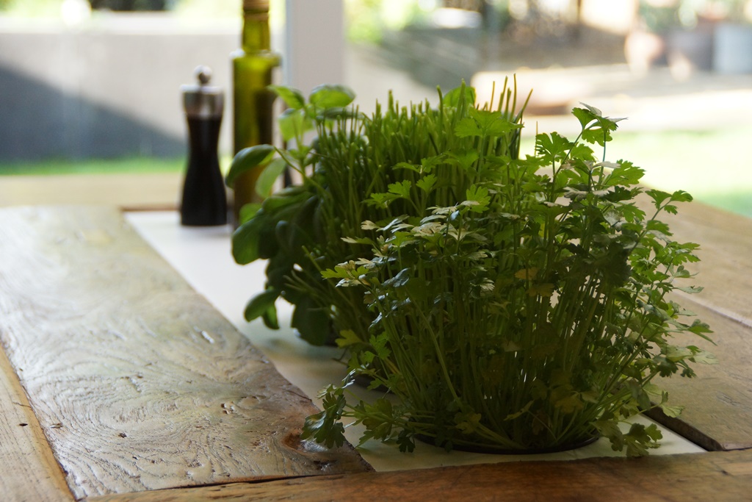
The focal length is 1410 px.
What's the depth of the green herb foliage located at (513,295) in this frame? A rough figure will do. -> 102 centimeters
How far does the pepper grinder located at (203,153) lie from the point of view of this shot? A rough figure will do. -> 166 centimeters
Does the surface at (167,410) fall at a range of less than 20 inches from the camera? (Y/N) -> N
